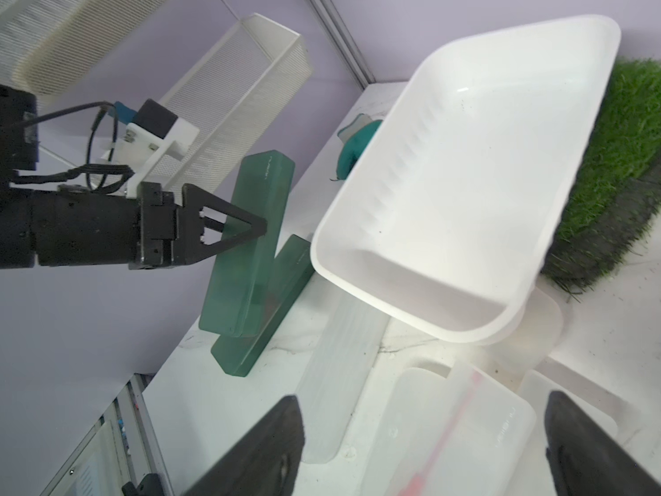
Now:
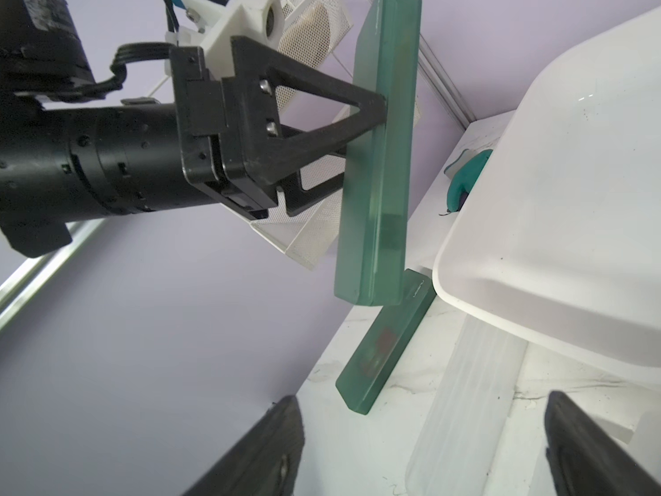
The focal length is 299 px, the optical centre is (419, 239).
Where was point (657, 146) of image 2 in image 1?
[504, 149]
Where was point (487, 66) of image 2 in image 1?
[385, 30]
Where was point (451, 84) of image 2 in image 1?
[349, 39]
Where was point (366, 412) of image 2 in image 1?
[244, 375]
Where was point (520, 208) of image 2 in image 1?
[400, 186]
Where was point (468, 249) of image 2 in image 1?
[348, 223]
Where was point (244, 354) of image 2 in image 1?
[90, 325]
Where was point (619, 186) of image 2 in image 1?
[475, 179]
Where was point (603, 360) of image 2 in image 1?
[428, 326]
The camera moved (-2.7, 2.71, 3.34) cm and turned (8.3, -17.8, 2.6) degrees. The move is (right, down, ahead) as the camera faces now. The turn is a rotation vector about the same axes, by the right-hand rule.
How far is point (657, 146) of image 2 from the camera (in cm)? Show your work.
Same point in image 1: (504, 149)
Lens distortion: small
Without the rotation = (504, 149) rotated by (-8.3, 17.8, -2.6) degrees = (609, 179)
Disparity in x = 609 - 657 = -48 px
Pixels from centre = 609 - 419 = 190 px
Depth = (focal length * move right - pixels from centre * move ahead) / disparity = (299 * (-2.7) - 190 * 3.34) / (-48) = (-807.3 - 634.6) / (-48) = -1441.9 / (-48) = 30.0 cm
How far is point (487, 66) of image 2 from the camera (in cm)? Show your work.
Same point in image 1: (385, 30)
Lens distortion: small, but non-square pixels can throw off triangulation
Depth ~ 60.2 cm
